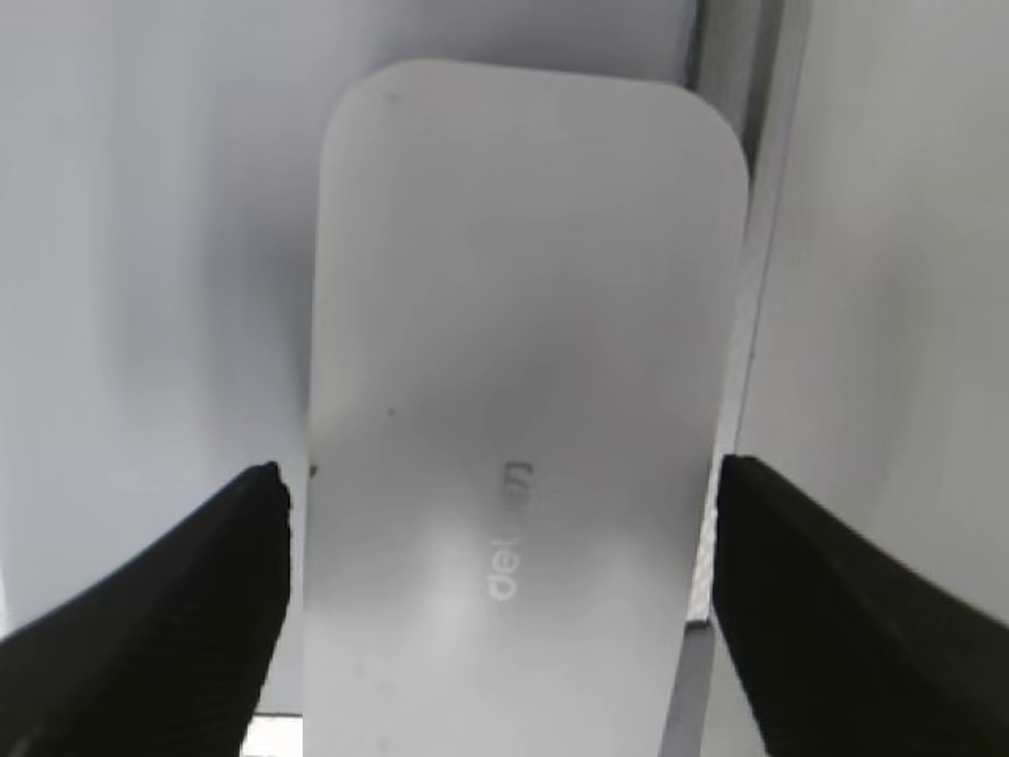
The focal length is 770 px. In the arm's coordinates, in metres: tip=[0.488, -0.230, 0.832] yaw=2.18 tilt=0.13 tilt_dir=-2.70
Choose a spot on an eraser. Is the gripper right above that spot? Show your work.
Eraser: at (522, 395)
Going straight down, the gripper lands at: (499, 493)
Offset right in the image ≈ 0.003 m
Offset up in the image ≈ 0.017 m
Image right, in the arm's axes = (cos(yaw), sin(yaw)) = (cos(2.18), sin(2.18)) = (-0.572, 0.820)
Image up, in the arm's axes = (-sin(yaw), cos(yaw)) = (-0.820, -0.572)
Move = offset right · image right + offset up · image up = 0.003 · (-0.572, 0.820) + 0.017 · (-0.820, -0.572) = (-0.016, -0.007) m
Goal = tip + move = (0.488, -0.230) + (-0.016, -0.007) = (0.472, -0.237) m
Length of the move = √((-0.016)² + (-0.007)²) = 0.017 m
Lined up (within 0.02 m)? 0.017 < 0.02, so yes
